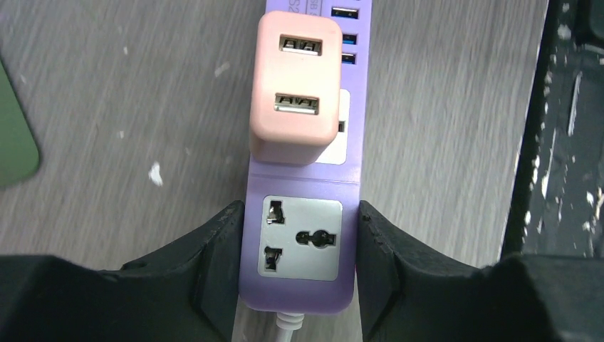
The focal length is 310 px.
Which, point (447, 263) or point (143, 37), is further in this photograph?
point (143, 37)

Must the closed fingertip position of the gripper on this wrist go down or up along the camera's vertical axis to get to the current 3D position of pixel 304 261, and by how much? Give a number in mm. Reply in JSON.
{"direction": "down", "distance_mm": 19}

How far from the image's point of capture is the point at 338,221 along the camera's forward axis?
13.0 centimetres

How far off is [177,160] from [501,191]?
17.9 cm

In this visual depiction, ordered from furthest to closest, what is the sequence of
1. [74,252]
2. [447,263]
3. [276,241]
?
[74,252]
[276,241]
[447,263]

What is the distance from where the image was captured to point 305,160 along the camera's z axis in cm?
11.6

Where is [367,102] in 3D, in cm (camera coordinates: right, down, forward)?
(3.7, -3.9, 17.0)

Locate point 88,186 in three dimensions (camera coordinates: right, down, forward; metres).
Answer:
(-0.106, 0.007, 0.152)

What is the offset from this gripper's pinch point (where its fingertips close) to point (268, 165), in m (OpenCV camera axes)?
(-0.011, -0.021, -0.019)

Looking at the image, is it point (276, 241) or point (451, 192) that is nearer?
point (276, 241)

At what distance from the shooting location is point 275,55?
0.09m

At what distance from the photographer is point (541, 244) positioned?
0.17 metres

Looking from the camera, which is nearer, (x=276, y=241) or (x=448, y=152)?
(x=276, y=241)

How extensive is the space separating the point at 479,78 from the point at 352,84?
0.304 ft

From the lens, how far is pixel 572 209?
176 mm

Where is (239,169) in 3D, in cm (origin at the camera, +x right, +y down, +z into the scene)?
(-3.2, -0.2, 16.0)

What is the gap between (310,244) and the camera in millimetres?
128

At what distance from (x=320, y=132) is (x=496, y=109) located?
0.14 m

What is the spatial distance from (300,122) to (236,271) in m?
0.07

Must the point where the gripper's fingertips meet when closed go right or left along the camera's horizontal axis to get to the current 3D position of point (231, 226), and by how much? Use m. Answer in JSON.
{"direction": "left", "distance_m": 0.025}

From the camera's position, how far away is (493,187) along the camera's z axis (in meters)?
0.17

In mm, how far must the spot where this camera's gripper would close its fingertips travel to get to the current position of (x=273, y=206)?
23

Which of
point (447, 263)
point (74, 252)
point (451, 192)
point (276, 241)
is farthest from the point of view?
point (451, 192)

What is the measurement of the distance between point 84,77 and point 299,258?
142 mm

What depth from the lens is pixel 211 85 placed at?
16.3 centimetres

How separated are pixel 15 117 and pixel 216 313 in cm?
13.9

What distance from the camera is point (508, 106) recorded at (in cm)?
17.9
